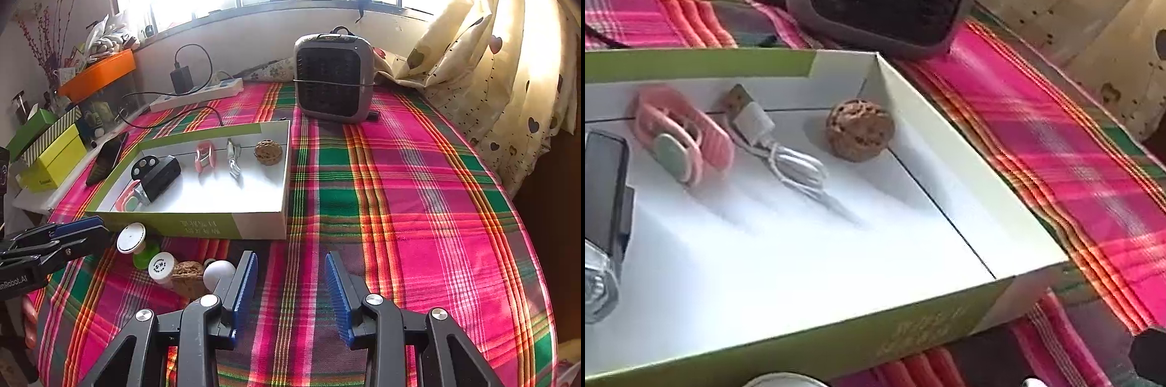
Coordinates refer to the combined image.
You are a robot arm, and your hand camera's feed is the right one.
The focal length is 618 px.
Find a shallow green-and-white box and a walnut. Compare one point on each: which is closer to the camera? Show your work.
Shallow green-and-white box: pixel (689, 377), depth ≈ 14.9 cm
Walnut: pixel (859, 129), depth ≈ 26.4 cm
Compare the depths: 14.9 < 26.4
Answer: shallow green-and-white box
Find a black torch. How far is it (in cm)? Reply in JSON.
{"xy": [588, 227], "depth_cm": 17.2}
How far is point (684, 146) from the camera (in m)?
0.230
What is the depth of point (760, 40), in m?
0.352
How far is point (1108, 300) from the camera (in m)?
0.274
